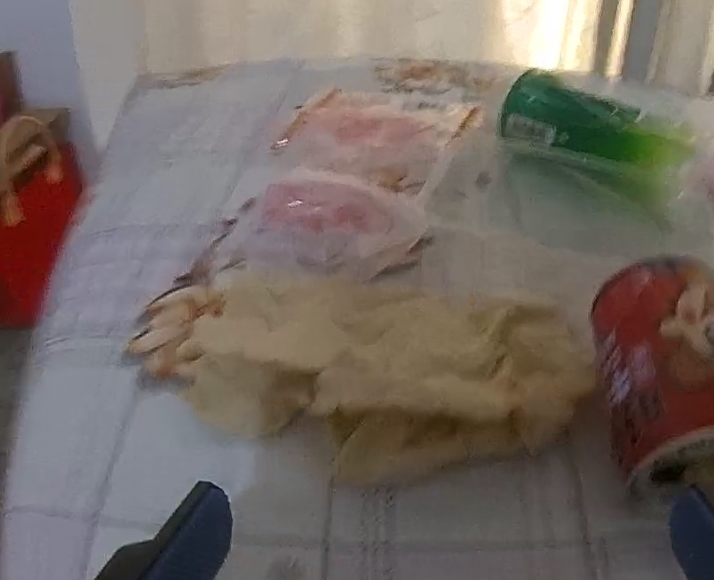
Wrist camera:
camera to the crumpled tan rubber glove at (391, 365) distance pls 20.0 centimeters
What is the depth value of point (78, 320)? 28.0 centimeters
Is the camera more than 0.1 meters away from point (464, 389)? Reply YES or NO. YES
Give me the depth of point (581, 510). 18.3 centimeters
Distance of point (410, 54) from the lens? 107.4 centimeters
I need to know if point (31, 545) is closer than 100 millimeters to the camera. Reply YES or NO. NO
